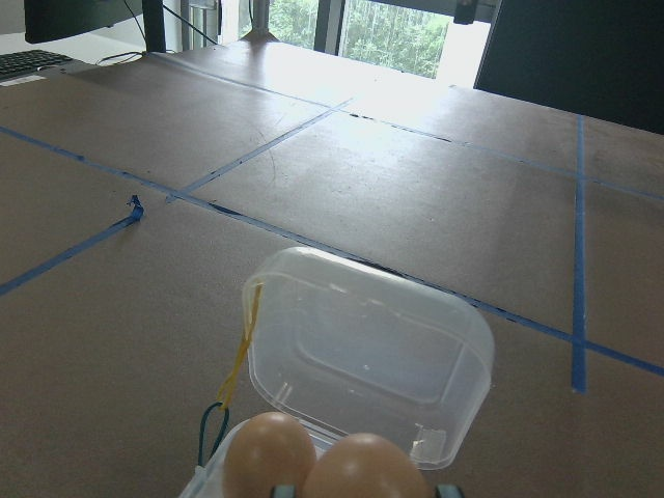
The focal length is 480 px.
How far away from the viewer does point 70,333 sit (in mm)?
326

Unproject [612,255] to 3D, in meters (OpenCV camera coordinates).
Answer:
(0.300, 0.004, 0.517)

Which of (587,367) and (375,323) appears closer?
(375,323)

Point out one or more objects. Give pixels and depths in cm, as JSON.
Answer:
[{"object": "held egg", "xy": [362, 468], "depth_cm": 14.8}, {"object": "open lid", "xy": [374, 352], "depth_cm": 21.9}]

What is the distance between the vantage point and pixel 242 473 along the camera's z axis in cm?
20.1

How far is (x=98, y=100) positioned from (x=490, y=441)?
701mm

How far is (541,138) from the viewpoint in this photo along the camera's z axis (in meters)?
0.84

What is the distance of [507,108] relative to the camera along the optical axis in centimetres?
98.7

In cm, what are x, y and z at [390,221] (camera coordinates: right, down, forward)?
(6.2, -3.2, 51.6)

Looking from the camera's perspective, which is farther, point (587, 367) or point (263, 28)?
point (263, 28)

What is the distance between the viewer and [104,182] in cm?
50.8

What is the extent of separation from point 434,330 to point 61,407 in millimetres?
222

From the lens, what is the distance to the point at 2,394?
0.917 ft

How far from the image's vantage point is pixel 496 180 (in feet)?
2.15

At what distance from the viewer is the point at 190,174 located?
1.794 feet

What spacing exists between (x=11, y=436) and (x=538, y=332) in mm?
368

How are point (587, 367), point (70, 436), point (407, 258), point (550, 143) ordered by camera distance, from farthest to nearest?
point (550, 143) > point (407, 258) > point (587, 367) > point (70, 436)

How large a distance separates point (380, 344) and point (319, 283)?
46 mm
